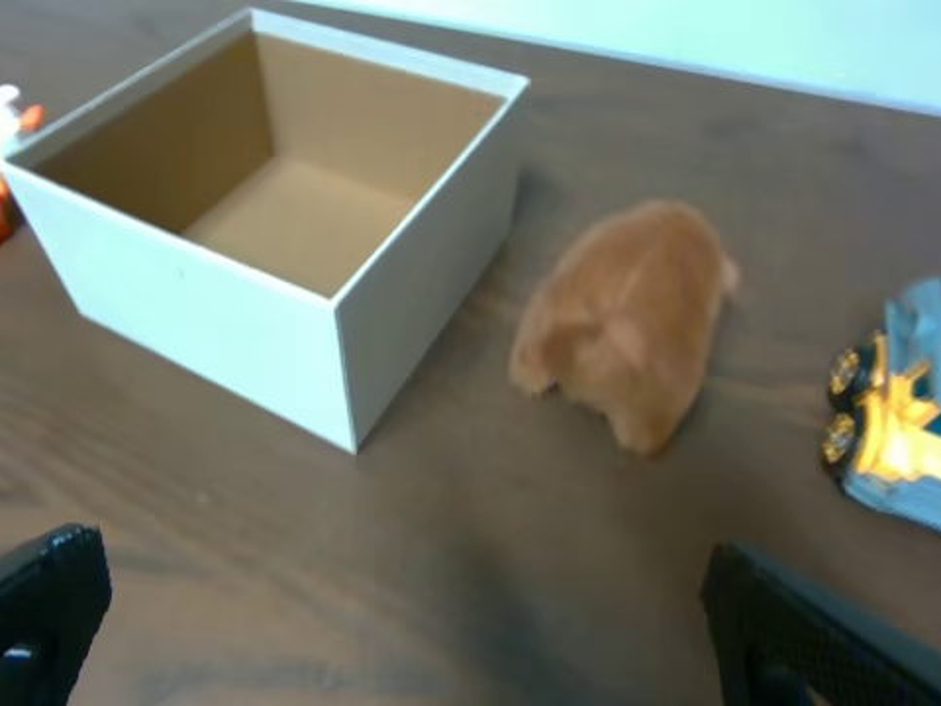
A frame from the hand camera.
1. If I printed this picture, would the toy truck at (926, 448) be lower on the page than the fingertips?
no
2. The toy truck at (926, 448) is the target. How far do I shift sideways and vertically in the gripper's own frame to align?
20.7 cm to the right, 6.7 cm down
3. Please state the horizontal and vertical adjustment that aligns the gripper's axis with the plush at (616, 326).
8.9 cm to the right, 2.9 cm down
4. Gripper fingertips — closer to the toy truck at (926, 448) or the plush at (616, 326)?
plush
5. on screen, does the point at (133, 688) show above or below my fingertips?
below
